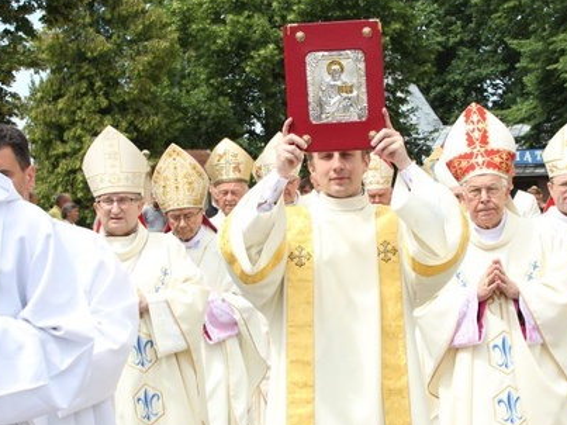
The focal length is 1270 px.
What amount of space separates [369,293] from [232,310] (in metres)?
4.04

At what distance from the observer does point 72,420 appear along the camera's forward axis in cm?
446

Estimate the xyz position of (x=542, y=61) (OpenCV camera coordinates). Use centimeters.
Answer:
(706, -413, 3439)

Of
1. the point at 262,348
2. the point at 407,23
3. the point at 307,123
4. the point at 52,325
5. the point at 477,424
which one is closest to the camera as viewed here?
the point at 52,325

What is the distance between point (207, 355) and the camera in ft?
30.1

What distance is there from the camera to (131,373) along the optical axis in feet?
22.9

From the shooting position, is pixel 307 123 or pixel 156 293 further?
pixel 156 293

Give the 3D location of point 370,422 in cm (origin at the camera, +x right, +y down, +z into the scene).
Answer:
(34, 83, 496)

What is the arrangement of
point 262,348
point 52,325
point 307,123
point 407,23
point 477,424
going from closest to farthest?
1. point 52,325
2. point 307,123
3. point 477,424
4. point 262,348
5. point 407,23

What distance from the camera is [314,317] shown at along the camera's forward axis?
16.7 feet

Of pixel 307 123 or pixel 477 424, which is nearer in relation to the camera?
pixel 307 123

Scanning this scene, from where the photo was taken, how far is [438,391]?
672 cm

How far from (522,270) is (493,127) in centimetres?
83

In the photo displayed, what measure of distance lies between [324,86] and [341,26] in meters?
0.24

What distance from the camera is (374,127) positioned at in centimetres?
490

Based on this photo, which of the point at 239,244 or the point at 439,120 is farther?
the point at 439,120

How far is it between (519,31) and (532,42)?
7.12 feet

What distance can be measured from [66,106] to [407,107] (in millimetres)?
9844

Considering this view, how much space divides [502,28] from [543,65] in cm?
286

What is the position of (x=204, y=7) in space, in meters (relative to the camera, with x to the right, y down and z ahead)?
(-2.03, -5.30, 33.16)

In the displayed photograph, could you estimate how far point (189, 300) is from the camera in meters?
7.04

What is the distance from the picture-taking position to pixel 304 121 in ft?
16.0

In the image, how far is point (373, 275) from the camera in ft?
16.8
